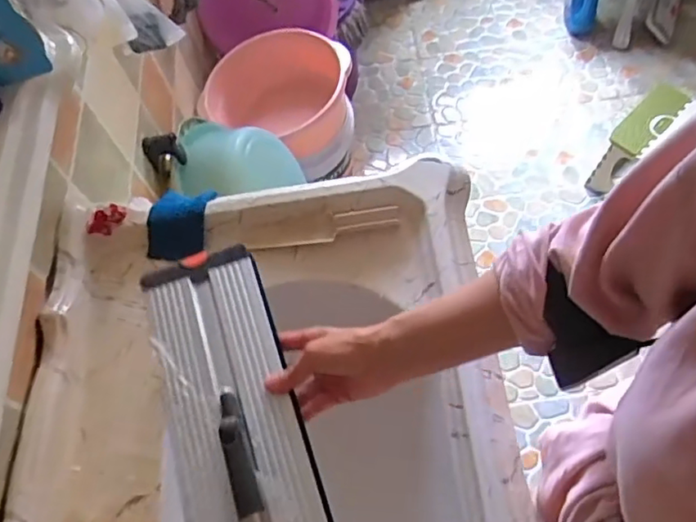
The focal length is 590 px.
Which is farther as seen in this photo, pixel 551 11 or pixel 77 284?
pixel 551 11

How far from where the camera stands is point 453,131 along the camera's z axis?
1.953 metres

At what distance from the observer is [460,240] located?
67.6 centimetres

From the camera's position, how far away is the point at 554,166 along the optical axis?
1.801 metres

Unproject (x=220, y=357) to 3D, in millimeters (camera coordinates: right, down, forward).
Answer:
(-120, 91, 566)

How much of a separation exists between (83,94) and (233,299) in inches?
17.40

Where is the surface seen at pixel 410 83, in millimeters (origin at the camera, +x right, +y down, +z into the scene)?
(219, -621, 2061)

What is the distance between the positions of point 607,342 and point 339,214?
36.7 cm

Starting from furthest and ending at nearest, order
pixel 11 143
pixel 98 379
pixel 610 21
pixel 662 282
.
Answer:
pixel 610 21
pixel 98 379
pixel 11 143
pixel 662 282

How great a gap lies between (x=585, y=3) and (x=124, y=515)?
7.538 feet

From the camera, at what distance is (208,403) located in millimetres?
543

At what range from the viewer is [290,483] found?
1.632ft

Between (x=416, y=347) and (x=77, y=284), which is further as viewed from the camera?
(x=77, y=284)

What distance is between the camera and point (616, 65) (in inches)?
79.23

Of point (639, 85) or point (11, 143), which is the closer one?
point (11, 143)

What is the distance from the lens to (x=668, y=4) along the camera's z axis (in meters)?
2.045

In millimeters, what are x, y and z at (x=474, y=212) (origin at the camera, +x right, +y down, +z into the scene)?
(378, -144, 1737)

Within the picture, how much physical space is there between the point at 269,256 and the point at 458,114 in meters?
1.456

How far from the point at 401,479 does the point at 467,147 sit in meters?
1.291

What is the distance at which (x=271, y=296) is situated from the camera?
0.697 m

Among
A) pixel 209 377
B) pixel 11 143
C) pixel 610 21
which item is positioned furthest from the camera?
pixel 610 21

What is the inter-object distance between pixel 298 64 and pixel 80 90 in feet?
2.381

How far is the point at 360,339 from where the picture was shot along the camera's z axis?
0.503 m
